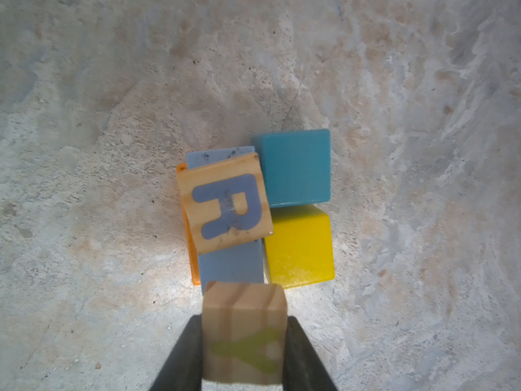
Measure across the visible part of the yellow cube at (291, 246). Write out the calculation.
Actual size ≈ 3.0 cm
Edge pixels: (265, 250), (332, 242)
Size in the image = √((332 - 265)² + (250 - 242)²) = 67 px
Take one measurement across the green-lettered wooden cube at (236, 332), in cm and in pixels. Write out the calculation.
Actual size ≈ 2.8 cm
Edge pixels: (202, 331), (284, 335)
Size in the image = √((284 - 202)² + (335 - 331)²) = 82 px
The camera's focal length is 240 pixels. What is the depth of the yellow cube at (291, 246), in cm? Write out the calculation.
Depth = focal length × actual size / size in the image = 240 × 3.0 / 67 = 10.7 cm
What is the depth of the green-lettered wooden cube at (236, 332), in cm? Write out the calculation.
Depth = focal length × actual size / size in the image = 240 × 2.8 / 82 = 8.2 cm
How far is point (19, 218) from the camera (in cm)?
12.6
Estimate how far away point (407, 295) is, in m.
0.153
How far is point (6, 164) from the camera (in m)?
0.121
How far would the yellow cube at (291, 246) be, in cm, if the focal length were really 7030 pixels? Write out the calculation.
Depth = focal length × actual size / size in the image = 7030 × 3.0 / 67 = 314.8 cm
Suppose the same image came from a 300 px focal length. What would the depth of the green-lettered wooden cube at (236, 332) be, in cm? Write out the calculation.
Depth = focal length × actual size / size in the image = 300 × 2.8 / 82 = 10.2 cm
